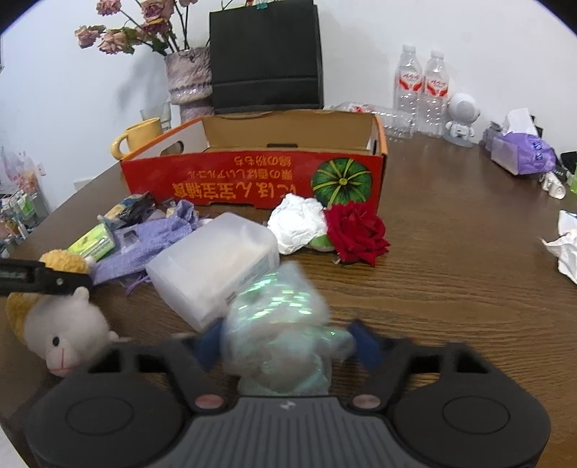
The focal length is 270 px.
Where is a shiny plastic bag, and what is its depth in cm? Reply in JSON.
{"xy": [279, 345], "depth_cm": 10.8}
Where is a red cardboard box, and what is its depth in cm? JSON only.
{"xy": [329, 156], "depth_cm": 23.0}
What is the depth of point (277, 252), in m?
0.199
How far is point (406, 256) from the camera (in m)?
0.223
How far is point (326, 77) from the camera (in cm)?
55.3
